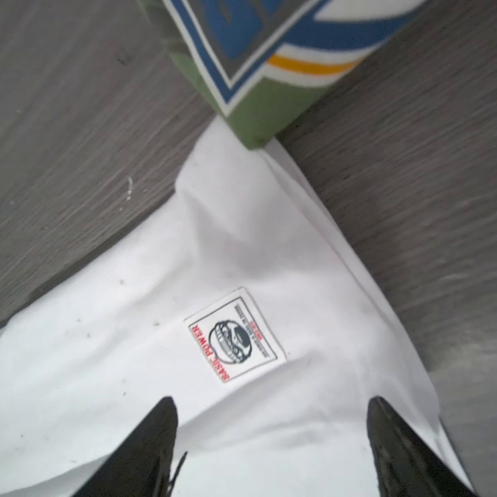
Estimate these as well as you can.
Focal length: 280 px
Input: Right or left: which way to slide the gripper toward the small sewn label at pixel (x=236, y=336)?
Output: left
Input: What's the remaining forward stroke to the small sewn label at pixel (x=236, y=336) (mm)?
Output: 44 mm
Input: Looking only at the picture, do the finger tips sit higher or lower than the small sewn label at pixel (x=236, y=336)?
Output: lower
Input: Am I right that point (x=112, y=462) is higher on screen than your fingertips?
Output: no
